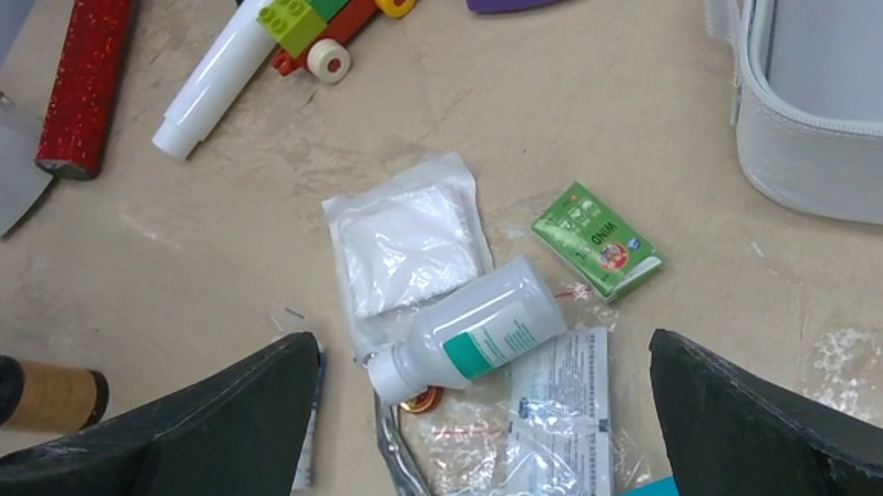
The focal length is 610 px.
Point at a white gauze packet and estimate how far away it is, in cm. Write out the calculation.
Position in the image: (410, 244)
Endpoints: (338, 273), (483, 238)
Apparent span = √((483 - 338)² + (273 - 238)²) = 149 px
Physical span ≈ 9.0 cm
Depth = focal length × physical span / apparent span = 610 × 9.0 / 149 = 36.8 cm
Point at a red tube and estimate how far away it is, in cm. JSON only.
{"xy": [86, 80], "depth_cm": 46.6}
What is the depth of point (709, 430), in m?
0.109
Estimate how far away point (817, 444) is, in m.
0.077
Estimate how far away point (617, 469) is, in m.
0.283
